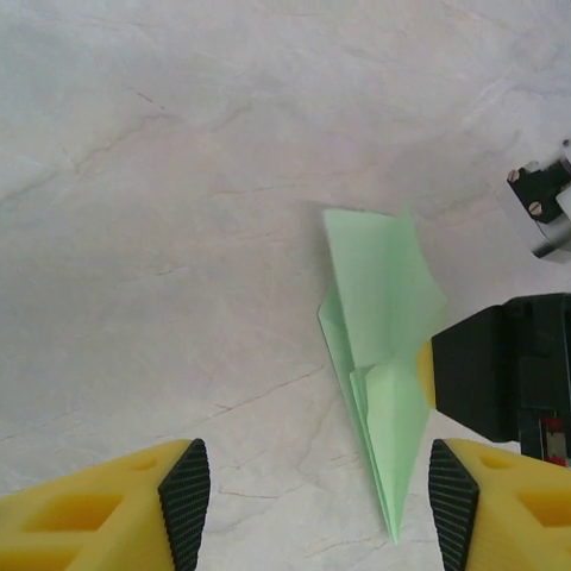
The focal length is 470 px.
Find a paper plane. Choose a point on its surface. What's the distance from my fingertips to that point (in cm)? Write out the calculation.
Where the fingertips would meet: at (318, 463), depth ≈ 9.3 cm
Paper plane: at (383, 299), depth ≈ 31.0 cm
Ahead = object depth − fingertip depth = 31.0 − 9.3 = 21.7 cm
Right of the fingertips ≈ 4.5 cm
Down from the fingertips ≈ -2.7 cm
Total distance = √(ahead² + right² + down²) = √(21.7² + 4.5² + (-2.7)²) = 22.3 cm
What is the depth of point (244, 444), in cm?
23.9
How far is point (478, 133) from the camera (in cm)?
42.4
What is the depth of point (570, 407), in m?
0.163
